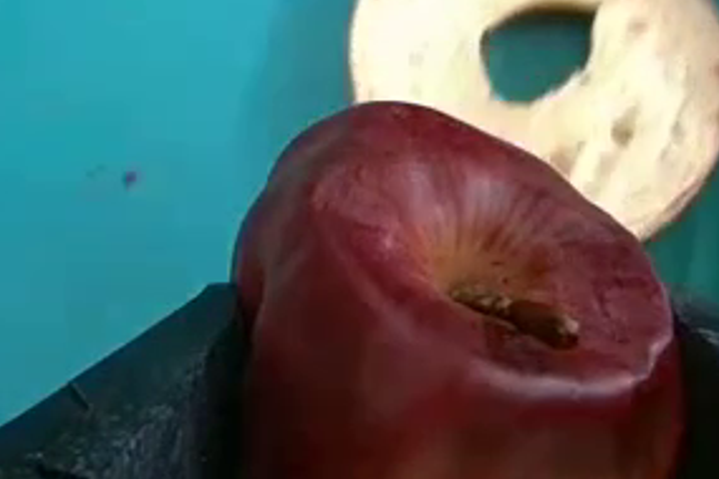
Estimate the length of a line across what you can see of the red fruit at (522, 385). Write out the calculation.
Actual span ≈ 4.5 cm
Edges: (251, 368), (679, 395)
Span in the image = sqrt((679 - 251)^2 + (395 - 368)^2) = 429 px
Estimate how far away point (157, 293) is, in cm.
17.5
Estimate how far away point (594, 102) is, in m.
0.18
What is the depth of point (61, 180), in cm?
18.2
